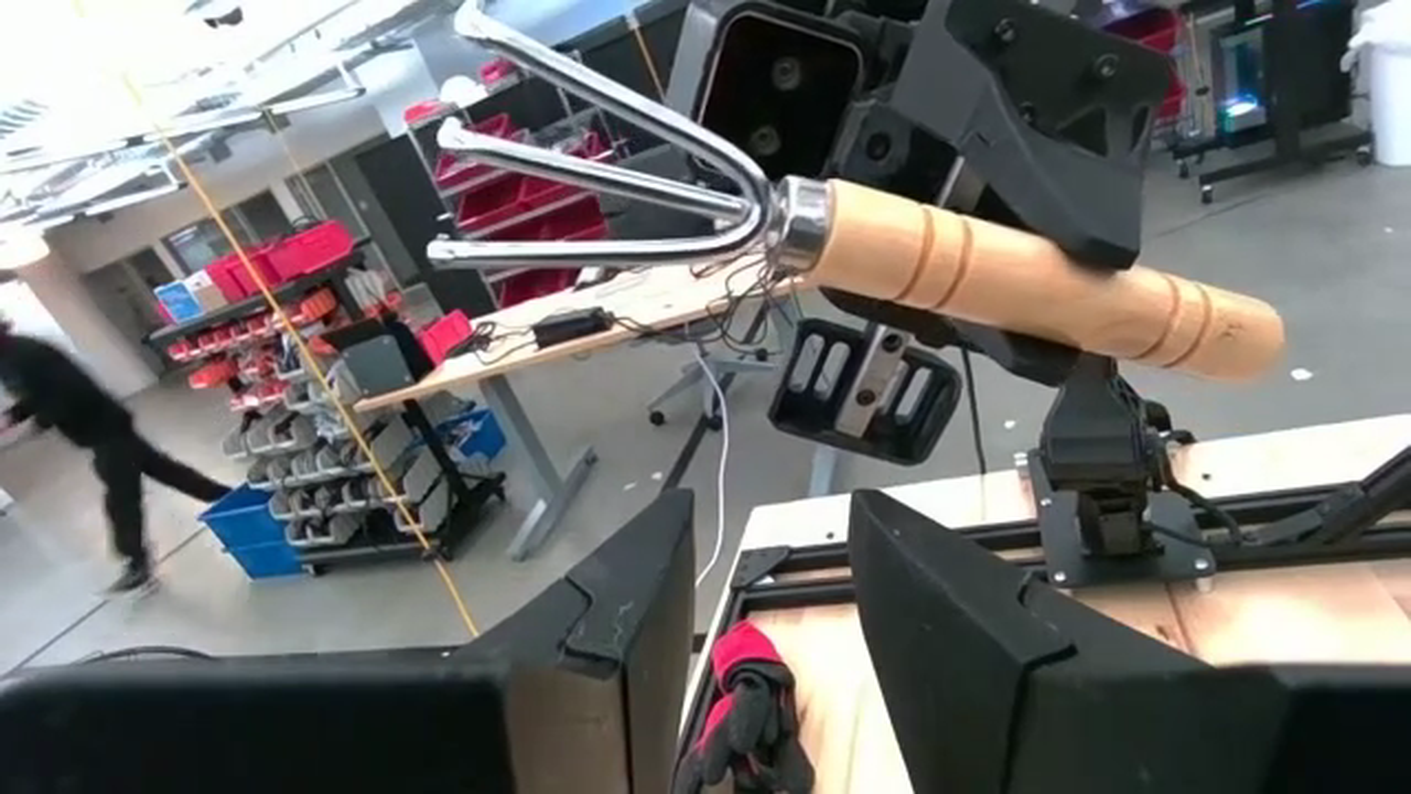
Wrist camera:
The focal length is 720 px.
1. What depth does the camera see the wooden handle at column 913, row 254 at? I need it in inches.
4.5 in.
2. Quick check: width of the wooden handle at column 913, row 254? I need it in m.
0.015 m.
